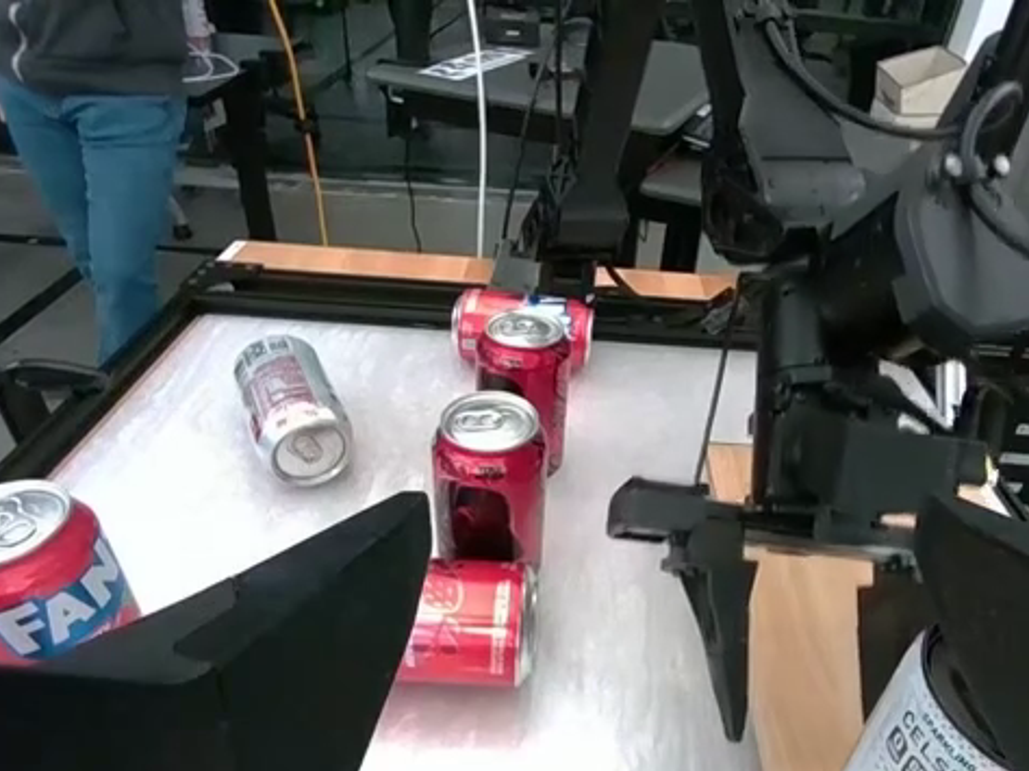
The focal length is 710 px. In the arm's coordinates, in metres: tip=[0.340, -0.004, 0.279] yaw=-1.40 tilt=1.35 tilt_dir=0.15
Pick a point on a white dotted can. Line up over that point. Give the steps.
White dotted can: pixel (917, 748)
Where the gripper would land: below the picture
Gap right in the picture ≈ 0.088 m
Gap up in the picture ≈ 0.029 m
Picture right, in the arm's axes = (cos(yaw), sin(yaw)) = (cos(-1.40), sin(-1.40)) = (0.170, -0.985)
Picture up, in the arm's axes = (-sin(yaw), cos(yaw)) = (0.985, 0.170)
Move = gap right × picture right + gap up × picture up = 0.088 × (0.170, -0.985) + 0.029 × (0.985, 0.170) = (0.044, -0.082) m
New position = tip + move = (0.340, -0.004) + (0.044, -0.082) = (0.384, -0.086) m
Distance to move = √(0.044² + (-0.082)²) = 0.093 m
Already lined up (within 0.02 m)? 0.093 ≥ 0.02, so no
